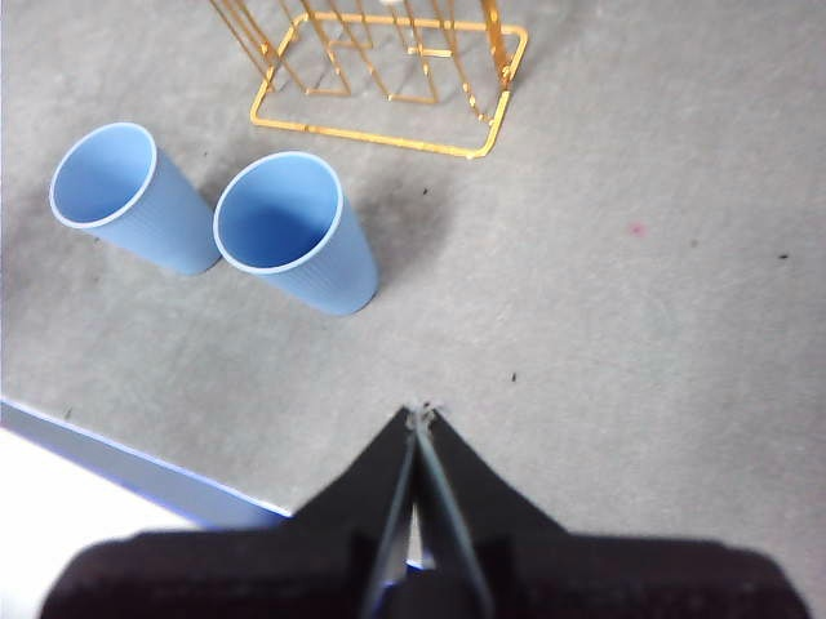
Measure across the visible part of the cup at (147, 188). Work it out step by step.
Actual span ≈ 7.1 cm
Opposite edges: (123, 247), (163, 153)
Span in the image = √((163 − 123)² + (247 − 153)²) = 102 px
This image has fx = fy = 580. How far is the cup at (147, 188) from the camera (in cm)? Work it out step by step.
Depth = focal length × actual span ÷ span in the image = 580 × 7.1 ÷ 102 = 40.4 cm
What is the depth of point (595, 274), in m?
0.397
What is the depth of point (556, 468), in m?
0.357
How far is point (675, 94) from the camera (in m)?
0.431
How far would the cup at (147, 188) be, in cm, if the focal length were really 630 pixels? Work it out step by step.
Depth = focal length × actual span ÷ span in the image = 630 × 7.1 ÷ 102 = 43.9 cm
